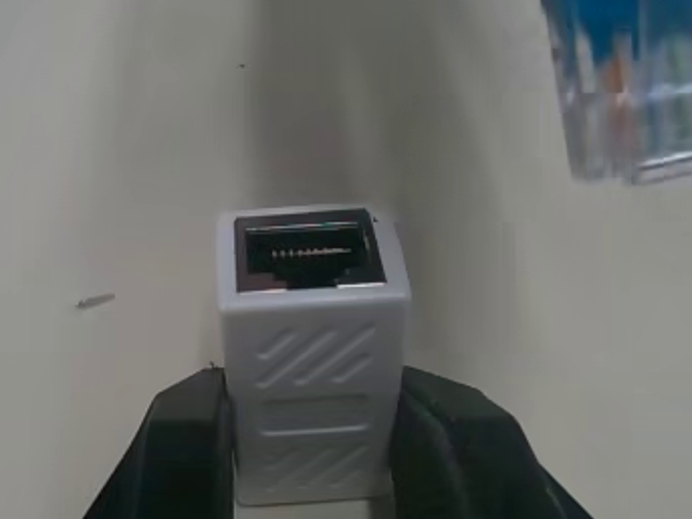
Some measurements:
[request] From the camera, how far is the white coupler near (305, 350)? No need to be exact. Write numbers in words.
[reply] Three inches.
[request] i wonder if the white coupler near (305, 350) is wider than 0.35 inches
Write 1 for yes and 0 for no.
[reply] 1
